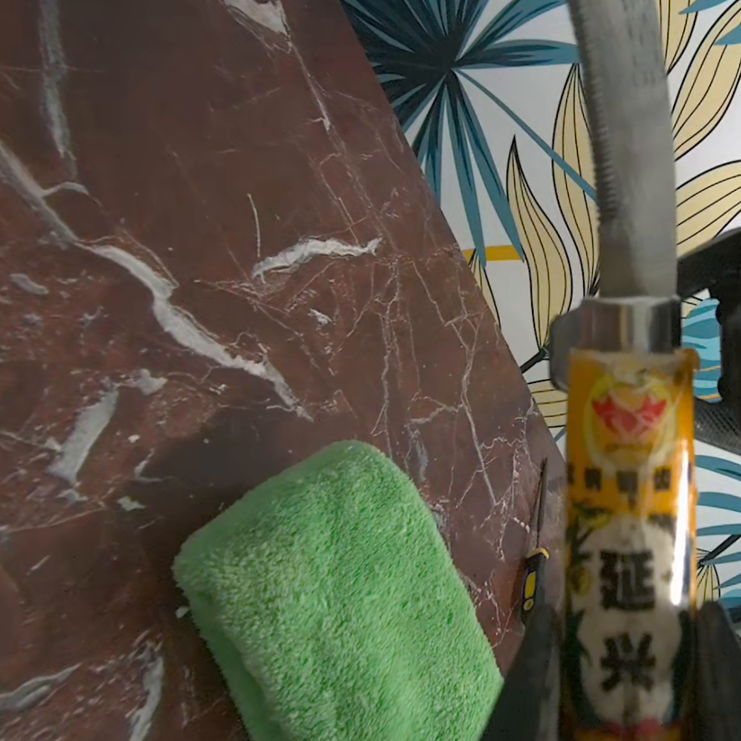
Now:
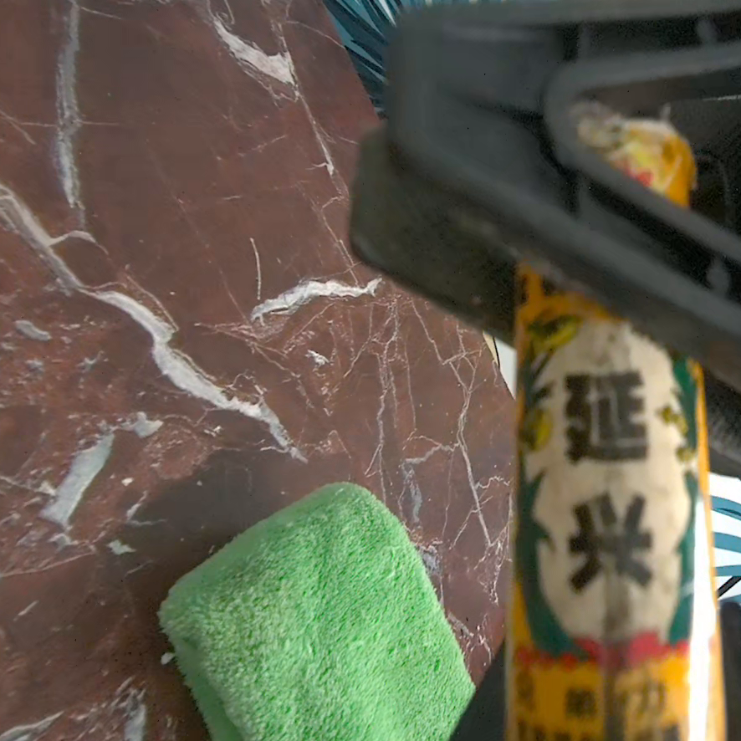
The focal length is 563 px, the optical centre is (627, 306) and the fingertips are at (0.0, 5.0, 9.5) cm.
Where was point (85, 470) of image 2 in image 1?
[91, 426]
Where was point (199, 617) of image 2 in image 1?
[213, 572]
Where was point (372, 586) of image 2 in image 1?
[384, 542]
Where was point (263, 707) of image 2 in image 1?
[280, 659]
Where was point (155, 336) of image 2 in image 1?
[154, 292]
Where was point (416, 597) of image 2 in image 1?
[427, 553]
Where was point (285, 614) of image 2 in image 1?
[299, 568]
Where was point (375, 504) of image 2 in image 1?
[385, 462]
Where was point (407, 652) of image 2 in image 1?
[421, 606]
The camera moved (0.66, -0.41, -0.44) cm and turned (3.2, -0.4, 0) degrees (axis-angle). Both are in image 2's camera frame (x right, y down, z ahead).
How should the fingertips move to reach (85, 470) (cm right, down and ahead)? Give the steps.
Match in image 1: (91, 426)
Lens distortion: small, but non-square pixels can throw off triangulation
Depth: about 19.5 cm
Right of the camera: about -18.9 cm
Down from the camera: about 5.3 cm
From the fingertips = (right, down, depth) - fingertips = (-18.9, 5.3, 19.5) - (0.0, 5.0, 9.5) = (-18.9, 0.3, 10.0) cm
Between the fingers? no
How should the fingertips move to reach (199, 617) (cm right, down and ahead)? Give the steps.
Match in image 1: (213, 572)
Lens distortion: small
With the camera's turn undone = (213, 572) rotated by (-3.2, 0.4, 0) degrees = (207, 610)
Disparity in x = 207 - 199 = 8 px, too small to triangulate
Depth: about 18.0 cm
Right of the camera: about -13.7 cm
Down from the camera: about 9.3 cm
From the fingertips = (right, down, depth) - fingertips = (-13.7, 9.3, 18.0) - (0.0, 5.0, 9.5) = (-13.7, 4.3, 8.5) cm
Between the fingers? no
